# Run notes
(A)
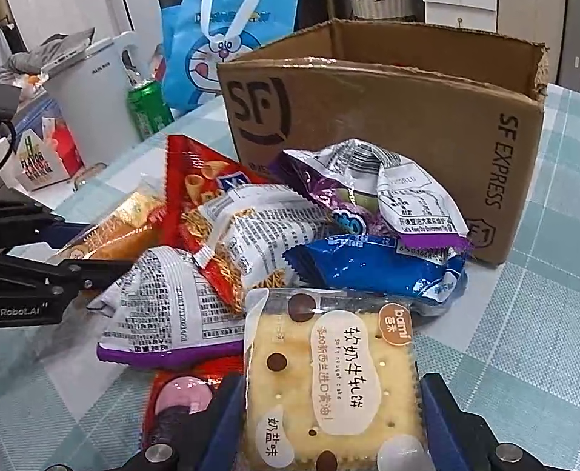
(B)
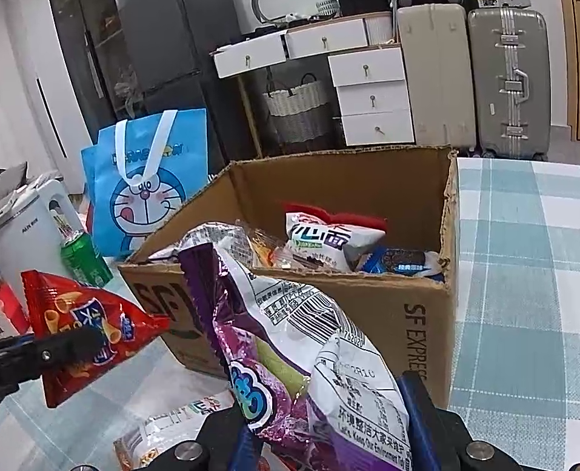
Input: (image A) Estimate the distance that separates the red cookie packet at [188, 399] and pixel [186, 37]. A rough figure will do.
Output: About 694 mm.
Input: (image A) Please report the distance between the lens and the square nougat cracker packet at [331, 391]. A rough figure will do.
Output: About 106 mm.
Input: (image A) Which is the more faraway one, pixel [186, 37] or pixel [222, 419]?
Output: Pixel [186, 37].
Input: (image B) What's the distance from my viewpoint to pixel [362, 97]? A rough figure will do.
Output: About 1799 mm.
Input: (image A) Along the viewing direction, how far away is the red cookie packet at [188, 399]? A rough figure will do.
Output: About 148 mm.
